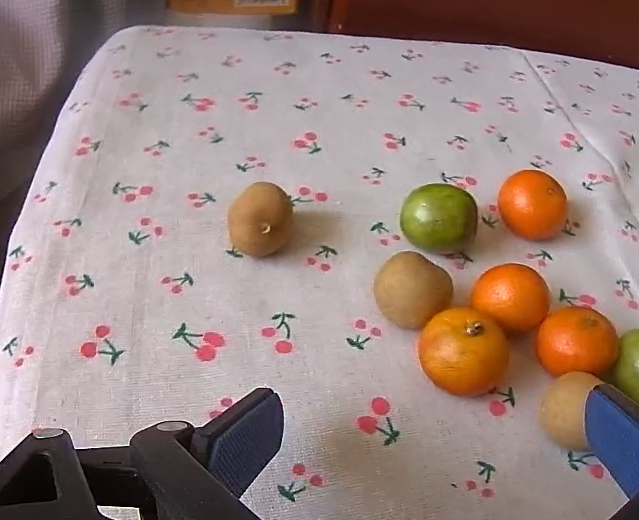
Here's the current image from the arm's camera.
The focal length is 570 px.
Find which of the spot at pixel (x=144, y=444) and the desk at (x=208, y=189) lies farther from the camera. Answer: the desk at (x=208, y=189)
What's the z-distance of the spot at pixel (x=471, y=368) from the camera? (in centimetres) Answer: approximately 17.9 centimetres
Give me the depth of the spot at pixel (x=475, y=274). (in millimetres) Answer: approximately 235 millimetres
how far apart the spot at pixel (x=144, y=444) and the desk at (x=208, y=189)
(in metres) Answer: approximately 0.171 metres
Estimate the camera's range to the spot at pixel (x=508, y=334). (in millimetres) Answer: approximately 203 millimetres
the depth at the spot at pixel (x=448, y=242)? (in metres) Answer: approximately 0.227 metres
